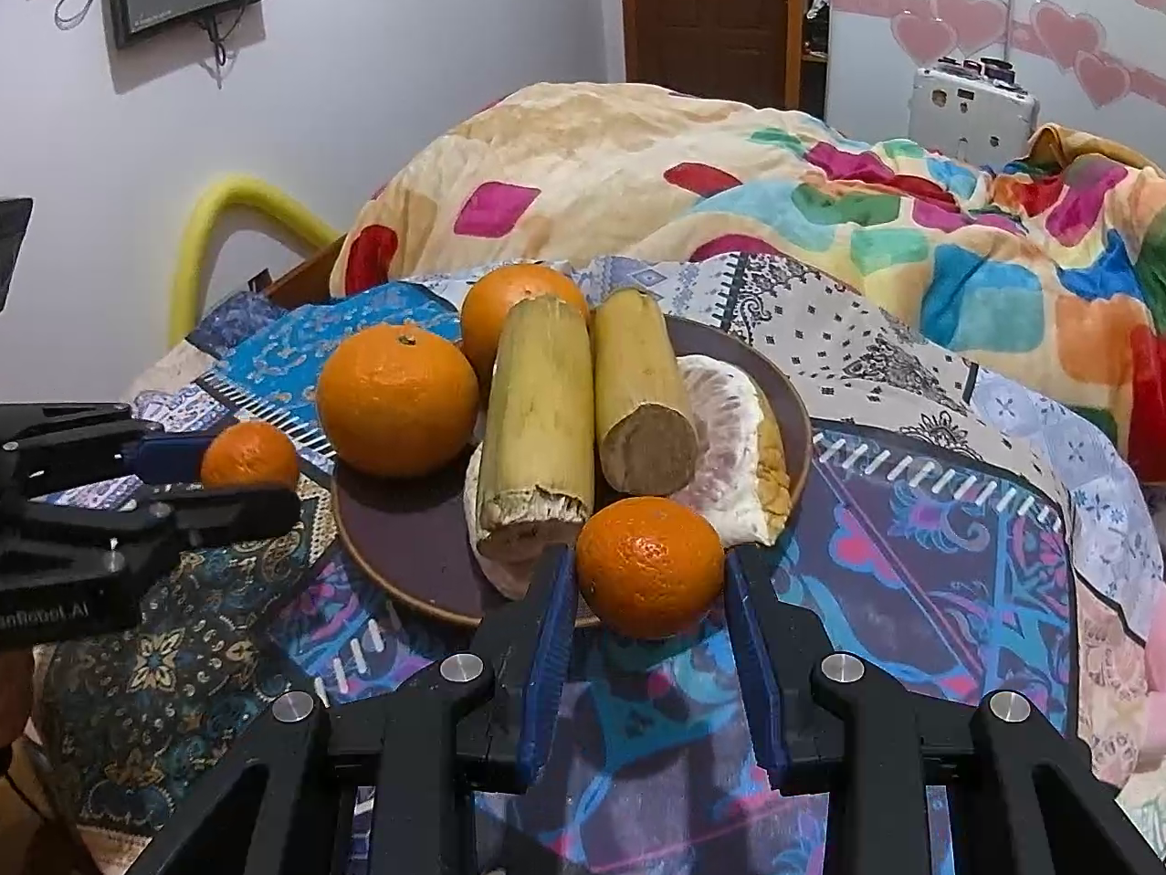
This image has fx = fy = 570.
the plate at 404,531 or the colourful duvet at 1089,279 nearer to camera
The plate.
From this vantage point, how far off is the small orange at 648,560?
11.0 cm.
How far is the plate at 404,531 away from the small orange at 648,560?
12.5 cm.
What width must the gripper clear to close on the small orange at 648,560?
3.0 cm.
